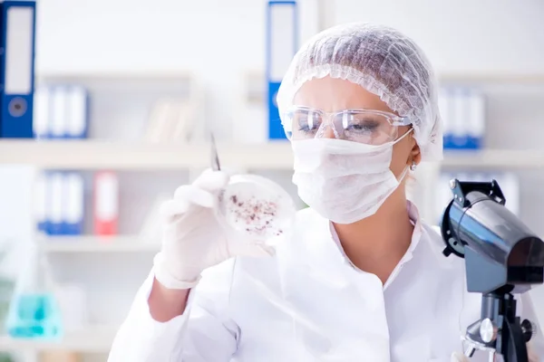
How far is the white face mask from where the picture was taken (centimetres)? 136 cm
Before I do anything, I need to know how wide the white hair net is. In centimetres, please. 20 cm
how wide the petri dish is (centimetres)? 9 cm
